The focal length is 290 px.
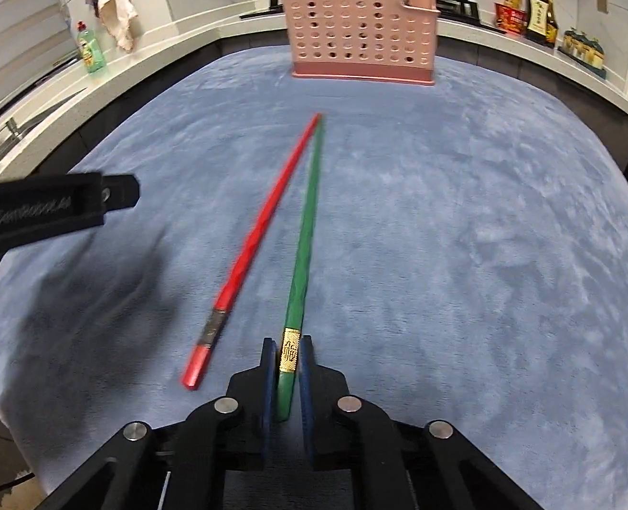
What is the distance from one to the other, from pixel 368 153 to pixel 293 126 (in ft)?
0.25

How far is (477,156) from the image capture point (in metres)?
0.21

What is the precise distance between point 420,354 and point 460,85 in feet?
1.22

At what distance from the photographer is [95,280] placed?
154 mm

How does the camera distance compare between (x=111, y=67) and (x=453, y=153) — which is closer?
(x=453, y=153)

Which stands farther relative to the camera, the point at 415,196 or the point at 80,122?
the point at 80,122

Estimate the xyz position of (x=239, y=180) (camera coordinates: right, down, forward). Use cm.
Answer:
(-5.2, -5.3, 19.9)

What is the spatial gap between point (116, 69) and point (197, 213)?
0.60m

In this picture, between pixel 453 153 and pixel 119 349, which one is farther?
pixel 453 153

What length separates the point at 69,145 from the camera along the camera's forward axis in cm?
33.2

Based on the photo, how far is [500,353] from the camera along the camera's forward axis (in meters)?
0.12

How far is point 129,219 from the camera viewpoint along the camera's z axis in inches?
7.31

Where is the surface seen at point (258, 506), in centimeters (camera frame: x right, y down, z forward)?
(-1.9, 9.7, 8.2)

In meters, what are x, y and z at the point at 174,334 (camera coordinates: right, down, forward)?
(-0.069, 0.039, 0.130)

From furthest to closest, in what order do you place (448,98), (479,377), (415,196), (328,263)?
(448,98)
(415,196)
(328,263)
(479,377)

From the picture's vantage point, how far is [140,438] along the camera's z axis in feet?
0.18

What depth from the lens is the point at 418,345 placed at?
4.79 inches

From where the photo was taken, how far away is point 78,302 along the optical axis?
5.69 inches

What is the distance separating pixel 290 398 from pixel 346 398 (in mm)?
41

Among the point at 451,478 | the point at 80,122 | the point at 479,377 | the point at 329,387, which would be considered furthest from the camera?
the point at 80,122

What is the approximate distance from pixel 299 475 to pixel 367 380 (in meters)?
0.05

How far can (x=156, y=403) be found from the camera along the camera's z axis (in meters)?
0.11

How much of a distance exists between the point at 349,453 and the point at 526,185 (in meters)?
0.23
